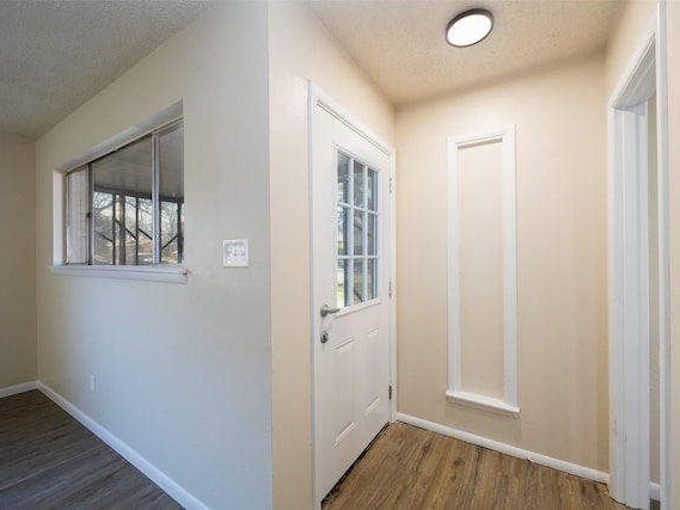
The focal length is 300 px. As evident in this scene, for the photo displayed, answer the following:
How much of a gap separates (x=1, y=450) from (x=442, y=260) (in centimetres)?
321

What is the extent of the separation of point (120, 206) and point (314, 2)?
1870 millimetres

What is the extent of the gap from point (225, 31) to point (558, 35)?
5.41 feet

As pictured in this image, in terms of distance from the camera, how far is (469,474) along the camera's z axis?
1673 mm

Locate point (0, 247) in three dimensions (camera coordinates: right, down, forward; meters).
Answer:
(-3.07, -0.07, 2.68)

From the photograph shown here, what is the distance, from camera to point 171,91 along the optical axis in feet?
5.07

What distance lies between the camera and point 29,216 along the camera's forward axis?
2813mm

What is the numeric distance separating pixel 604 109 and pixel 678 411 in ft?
4.95

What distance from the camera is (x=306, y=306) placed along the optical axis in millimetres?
1367

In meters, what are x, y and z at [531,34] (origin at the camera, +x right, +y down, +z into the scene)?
(0.98, -1.14, 1.52)

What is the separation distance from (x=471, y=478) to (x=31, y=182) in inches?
171

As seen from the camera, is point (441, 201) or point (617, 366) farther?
point (441, 201)

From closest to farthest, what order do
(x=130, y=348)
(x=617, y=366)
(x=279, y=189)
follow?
(x=279, y=189) < (x=617, y=366) < (x=130, y=348)

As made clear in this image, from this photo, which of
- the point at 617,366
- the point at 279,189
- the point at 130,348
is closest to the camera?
the point at 279,189

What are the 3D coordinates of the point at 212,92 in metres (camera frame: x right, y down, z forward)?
(-0.59, -0.75, 1.36)

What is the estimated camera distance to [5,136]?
2.70m

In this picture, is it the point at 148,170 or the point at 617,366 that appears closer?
the point at 617,366

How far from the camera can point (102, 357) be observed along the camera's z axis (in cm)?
202

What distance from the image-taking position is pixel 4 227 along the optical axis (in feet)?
8.86

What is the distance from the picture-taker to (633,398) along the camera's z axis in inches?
55.7

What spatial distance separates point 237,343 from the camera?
4.17 feet

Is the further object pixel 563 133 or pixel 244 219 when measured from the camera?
pixel 563 133

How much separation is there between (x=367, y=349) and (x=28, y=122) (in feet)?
10.8
